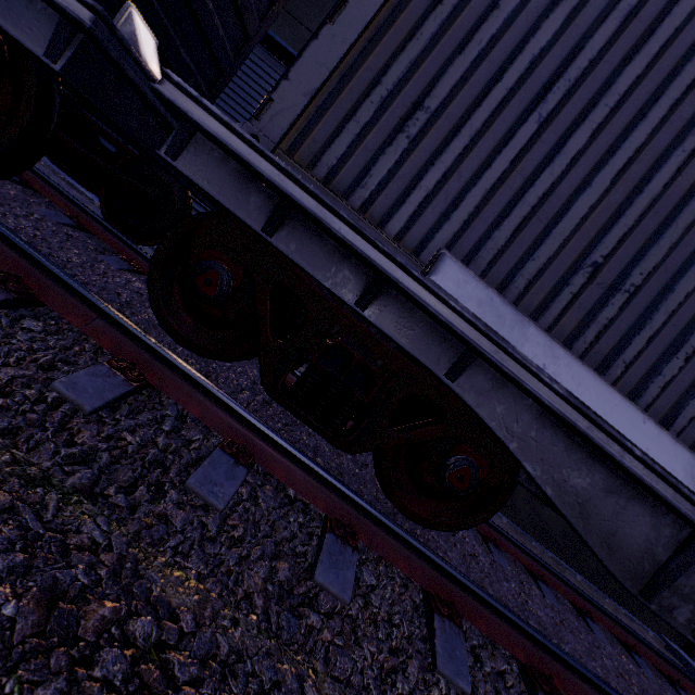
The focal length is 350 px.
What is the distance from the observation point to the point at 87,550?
1.17 metres

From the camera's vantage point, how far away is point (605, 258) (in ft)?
7.17

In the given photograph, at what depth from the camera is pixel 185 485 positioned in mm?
1642

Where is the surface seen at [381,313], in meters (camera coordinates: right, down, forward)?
(0.21, -0.21, 2.11)

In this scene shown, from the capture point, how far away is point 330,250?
2.08 metres

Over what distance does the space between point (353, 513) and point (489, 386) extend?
3.77 ft

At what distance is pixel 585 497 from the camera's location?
2207mm

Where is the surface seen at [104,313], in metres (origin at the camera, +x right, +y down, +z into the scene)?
(-1.42, -0.20, 2.03)

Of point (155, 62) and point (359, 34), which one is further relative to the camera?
point (155, 62)

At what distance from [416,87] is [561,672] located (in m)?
3.81

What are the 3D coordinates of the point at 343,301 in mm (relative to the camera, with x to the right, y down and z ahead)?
(-23, -278, 2090)

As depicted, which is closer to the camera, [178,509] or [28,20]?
[178,509]

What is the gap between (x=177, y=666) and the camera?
102 centimetres

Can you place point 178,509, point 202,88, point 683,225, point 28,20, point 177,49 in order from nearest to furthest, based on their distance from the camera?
1. point 178,509
2. point 28,20
3. point 683,225
4. point 177,49
5. point 202,88

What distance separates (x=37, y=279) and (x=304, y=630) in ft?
7.65

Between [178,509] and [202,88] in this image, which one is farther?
[202,88]

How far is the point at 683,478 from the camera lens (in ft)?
6.92

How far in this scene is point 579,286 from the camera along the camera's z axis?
2.19m

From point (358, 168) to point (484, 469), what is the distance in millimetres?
2067

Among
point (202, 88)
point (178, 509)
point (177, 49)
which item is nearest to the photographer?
point (178, 509)

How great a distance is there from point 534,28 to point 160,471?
10.6 ft

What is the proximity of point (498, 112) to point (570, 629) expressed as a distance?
476cm

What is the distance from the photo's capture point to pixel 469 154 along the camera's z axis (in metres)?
2.16
